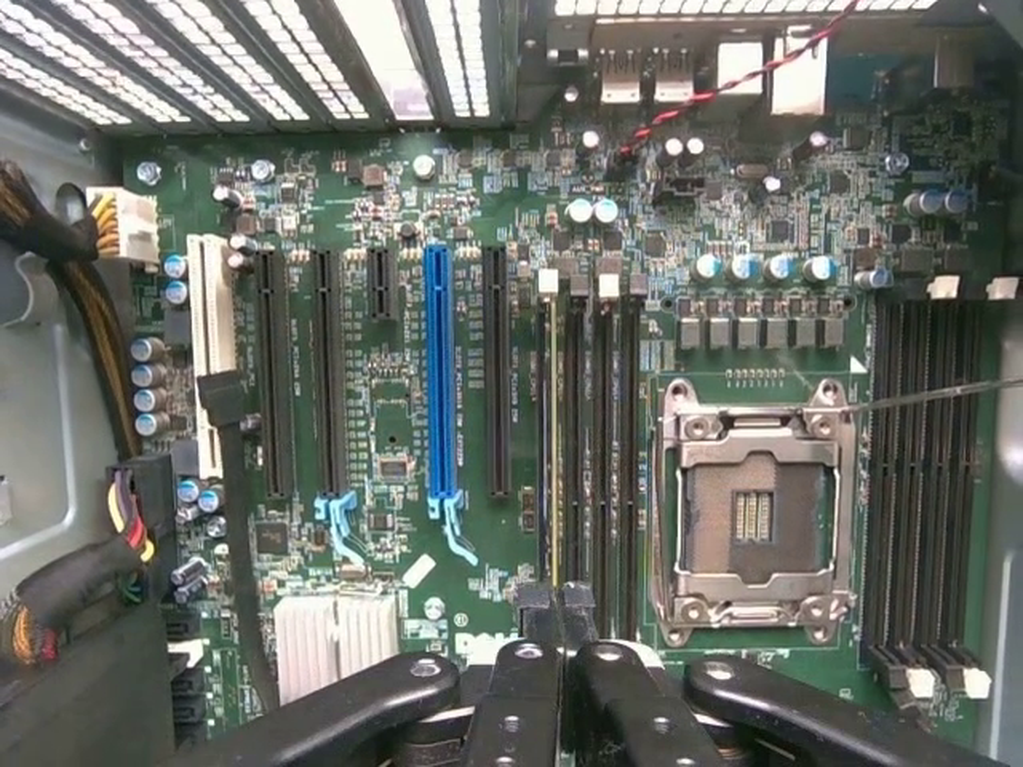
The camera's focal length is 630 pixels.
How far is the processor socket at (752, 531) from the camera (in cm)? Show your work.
Real span ≈ 8.4 cm
Opposite edges: (752, 406), (752, 627)
Span in pixels = 627 - 406 = 221 px
Distance = focal length × real span / span in pixels = 630 × 8.4 / 221 = 23.9 cm
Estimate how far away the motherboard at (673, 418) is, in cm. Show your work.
Real span ≈ 31.8 cm
Opposite edges: (141, 418), (991, 418)
Span in pixels = 991 - 141 = 850 px
Distance = focal length × real span / span in pixels = 630 × 31.8 / 850 = 23.6 cm
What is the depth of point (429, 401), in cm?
22.7
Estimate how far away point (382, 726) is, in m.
0.09
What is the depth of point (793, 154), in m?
0.23
